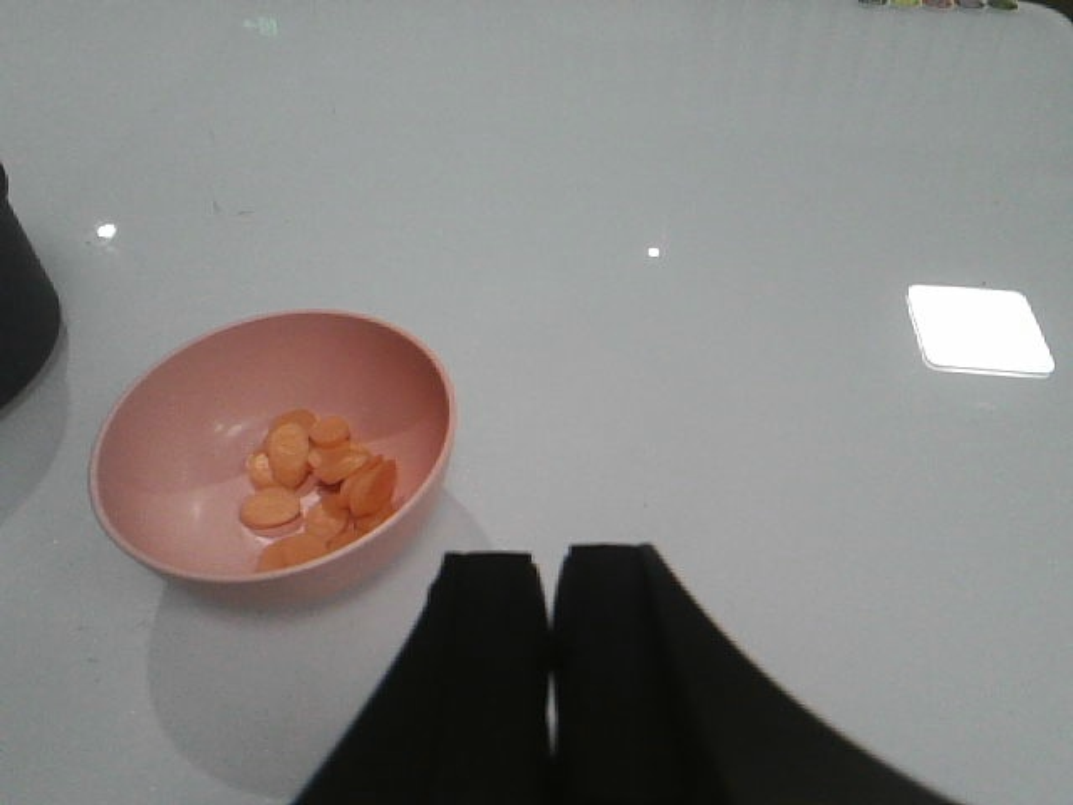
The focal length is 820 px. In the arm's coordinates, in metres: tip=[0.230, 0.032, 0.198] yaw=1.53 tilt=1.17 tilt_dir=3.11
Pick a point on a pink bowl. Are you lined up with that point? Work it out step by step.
Pink bowl: pixel (170, 485)
Spot straight below the gripper: (553, 609)
Gap right in the image ≈ -0.155 m
Gap up in the image ≈ 0.151 m
Image right, in the arm's axes = (cos(yaw), sin(yaw)) = (cos(1.53), sin(1.53)) = (0.041, 0.999)
Image up, in the arm's axes = (-sin(yaw), cos(yaw)) = (-0.999, 0.041)
Move = gap right × image right + gap up × image up = -0.155 × (0.041, 0.999) + 0.151 × (-0.999, 0.041) = (-0.157, -0.149) m
New position = tip + move = (0.230, 0.032) + (-0.157, -0.149) = (0.073, -0.117) m
Length of the move = √((-0.157)² + (-0.149)²) = 0.216 m
Lined up (within 0.02 m)? 0.216 ≥ 0.02, so no
